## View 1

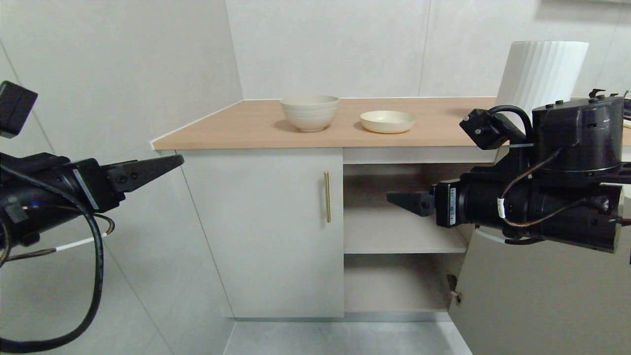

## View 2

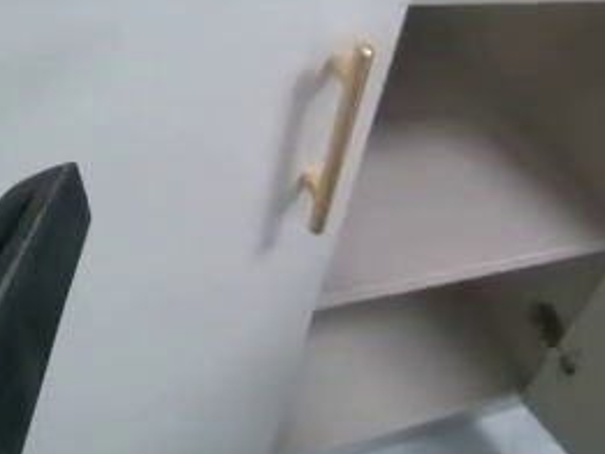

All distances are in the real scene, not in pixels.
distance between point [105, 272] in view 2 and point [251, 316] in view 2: 14.4 cm
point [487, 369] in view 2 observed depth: 96.9 cm
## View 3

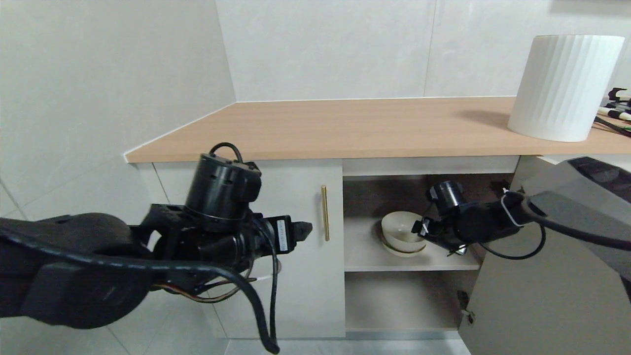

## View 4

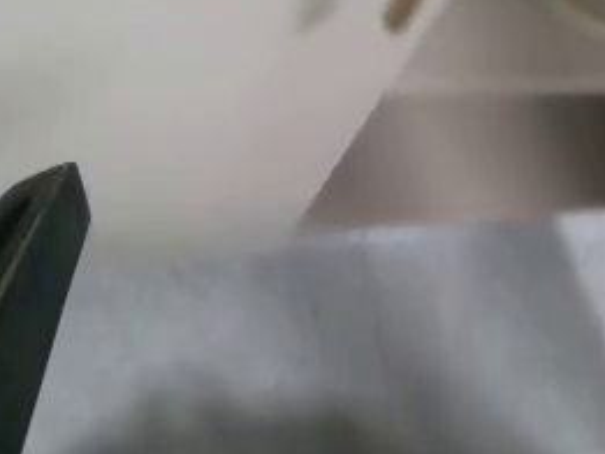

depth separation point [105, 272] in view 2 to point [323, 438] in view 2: 37.9 cm
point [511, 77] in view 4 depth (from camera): 44.9 cm
